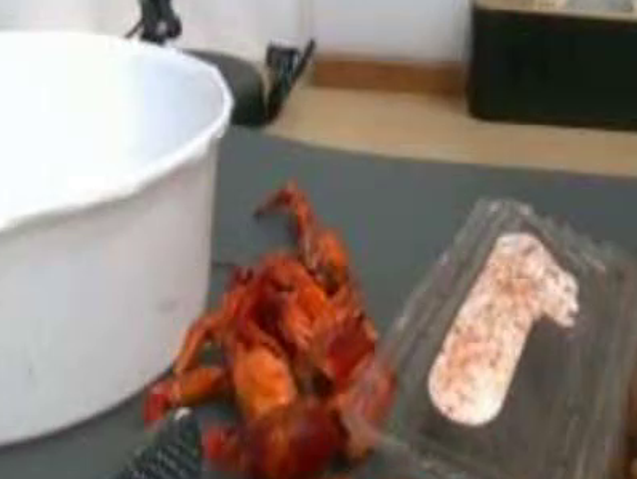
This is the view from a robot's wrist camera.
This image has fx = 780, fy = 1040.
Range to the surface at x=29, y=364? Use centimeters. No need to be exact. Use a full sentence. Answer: From the lens, the surface at x=29, y=364 is about 35 cm away.
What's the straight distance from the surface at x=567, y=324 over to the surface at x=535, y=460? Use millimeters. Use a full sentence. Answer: The distance of the surface at x=567, y=324 from the surface at x=535, y=460 is about 79 mm.
